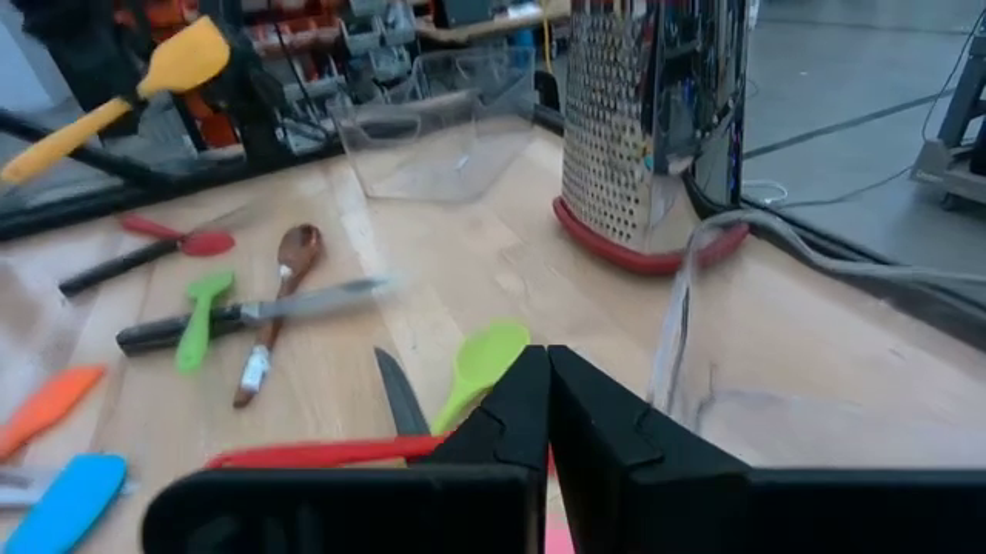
After a 90-degree clockwise rotation of the image, is the green utensil at (490,348) positioned below or above the orange spatula at (50,405)? Answer in JSON. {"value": "below"}
Turn the picture a quarter turn clockwise: would the green utensil at (490,348) be above or below the orange spatula at (50,405)? Answer in JSON. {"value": "below"}
